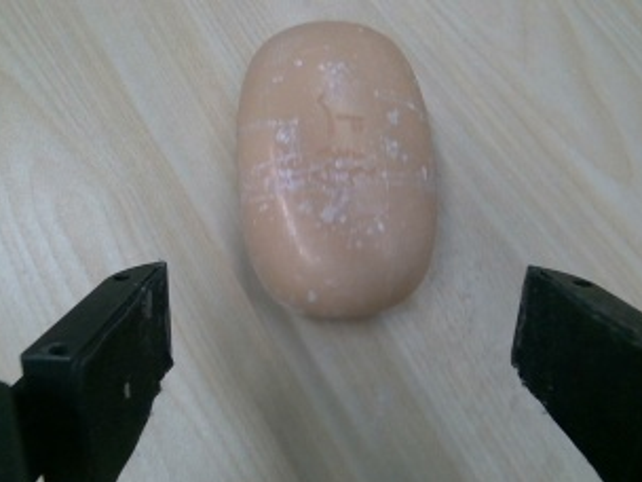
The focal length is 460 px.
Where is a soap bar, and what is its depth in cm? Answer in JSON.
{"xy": [336, 163], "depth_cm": 12.5}
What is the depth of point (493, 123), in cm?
15.8
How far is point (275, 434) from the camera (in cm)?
13.8
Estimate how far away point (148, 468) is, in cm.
13.5
